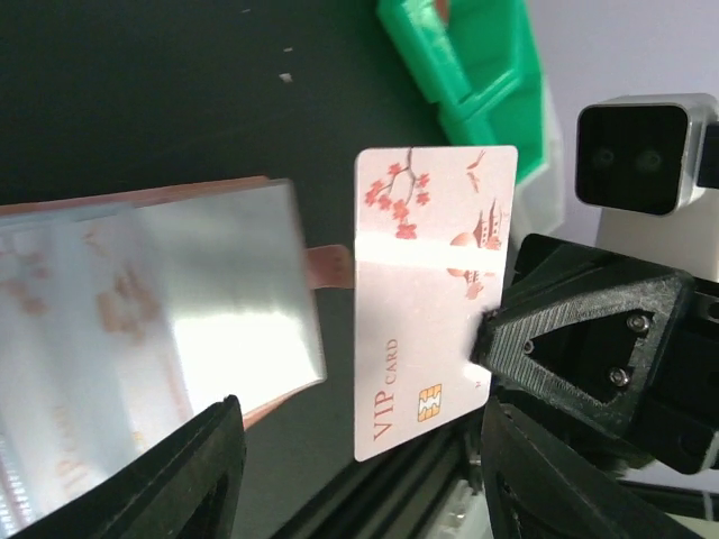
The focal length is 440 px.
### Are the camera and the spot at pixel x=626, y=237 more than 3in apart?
Yes

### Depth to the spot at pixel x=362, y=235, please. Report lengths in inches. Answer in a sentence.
The camera sees the spot at pixel x=362, y=235 at a depth of 4.2in.

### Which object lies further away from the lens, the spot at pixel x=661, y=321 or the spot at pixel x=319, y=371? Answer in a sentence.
Of the two, the spot at pixel x=661, y=321 and the spot at pixel x=319, y=371, the farther is the spot at pixel x=319, y=371.

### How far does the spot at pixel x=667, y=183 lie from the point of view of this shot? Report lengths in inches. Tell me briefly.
The spot at pixel x=667, y=183 is at a depth of 6.4in.

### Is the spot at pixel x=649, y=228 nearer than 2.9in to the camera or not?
No

